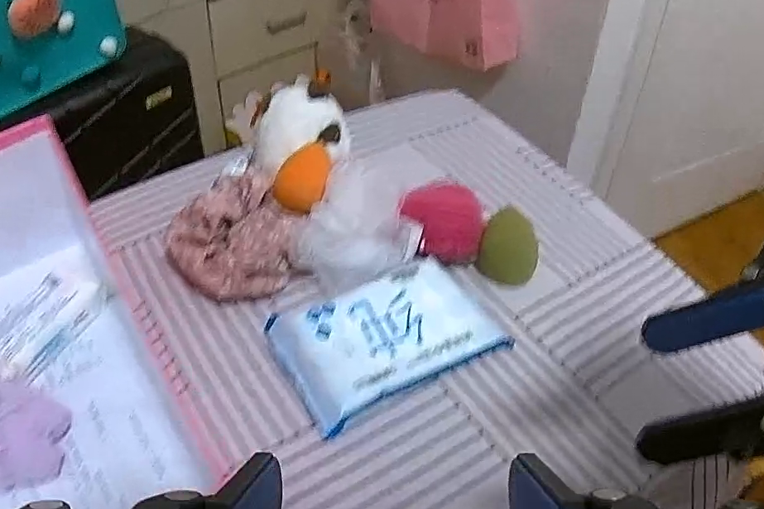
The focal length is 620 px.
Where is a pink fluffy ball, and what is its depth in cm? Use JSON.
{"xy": [449, 213], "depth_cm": 40.5}
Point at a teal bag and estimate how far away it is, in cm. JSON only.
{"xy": [7, 33], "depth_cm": 66.6}
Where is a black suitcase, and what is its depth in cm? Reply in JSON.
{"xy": [127, 122], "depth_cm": 87.1}
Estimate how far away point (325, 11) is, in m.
1.258
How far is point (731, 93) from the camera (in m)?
1.131
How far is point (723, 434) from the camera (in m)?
0.162
